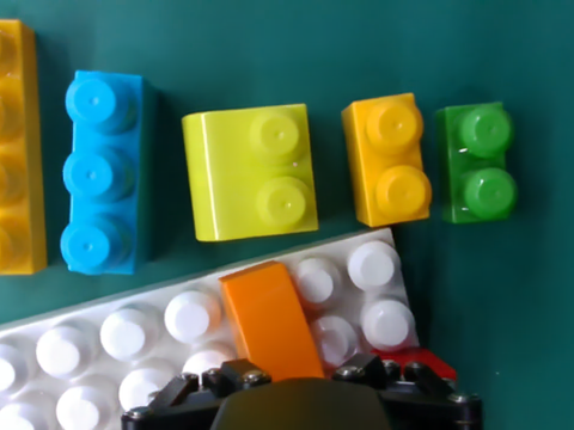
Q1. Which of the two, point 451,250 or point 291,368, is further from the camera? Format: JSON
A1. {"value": "point 451,250"}

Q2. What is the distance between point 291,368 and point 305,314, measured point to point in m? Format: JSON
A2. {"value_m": 0.033}

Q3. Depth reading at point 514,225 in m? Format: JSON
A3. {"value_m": 0.313}

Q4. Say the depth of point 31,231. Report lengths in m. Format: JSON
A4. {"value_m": 0.287}

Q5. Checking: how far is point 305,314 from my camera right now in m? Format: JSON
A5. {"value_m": 0.280}

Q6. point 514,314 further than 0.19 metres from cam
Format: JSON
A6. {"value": true}

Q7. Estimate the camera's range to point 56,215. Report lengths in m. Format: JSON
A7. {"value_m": 0.303}

